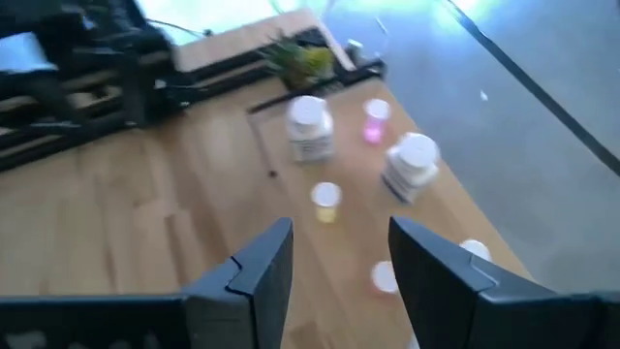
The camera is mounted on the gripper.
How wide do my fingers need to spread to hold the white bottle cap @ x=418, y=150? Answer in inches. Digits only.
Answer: 1.5
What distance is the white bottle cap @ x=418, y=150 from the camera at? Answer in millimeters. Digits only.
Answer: 312
